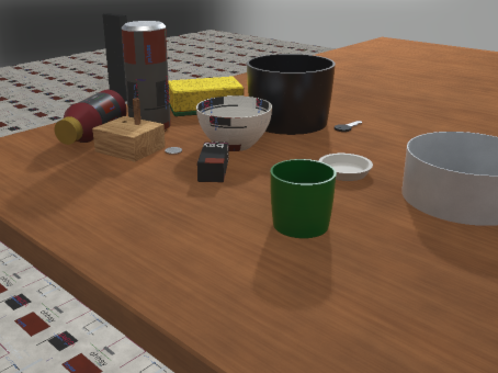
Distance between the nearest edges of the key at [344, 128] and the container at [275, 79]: 1.2 centimeters
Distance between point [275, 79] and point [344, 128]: 11.2 centimeters
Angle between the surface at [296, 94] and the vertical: 4°
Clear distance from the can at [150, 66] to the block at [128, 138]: 1.5 centimeters
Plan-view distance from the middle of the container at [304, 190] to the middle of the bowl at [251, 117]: 20.6 centimeters
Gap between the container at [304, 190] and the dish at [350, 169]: 7.5 centimeters
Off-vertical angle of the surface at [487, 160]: 0°
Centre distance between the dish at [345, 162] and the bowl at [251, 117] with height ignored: 14.2 centimeters
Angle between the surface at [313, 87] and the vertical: 3°
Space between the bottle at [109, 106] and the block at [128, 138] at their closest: 1.1 centimeters
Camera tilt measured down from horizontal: 25°
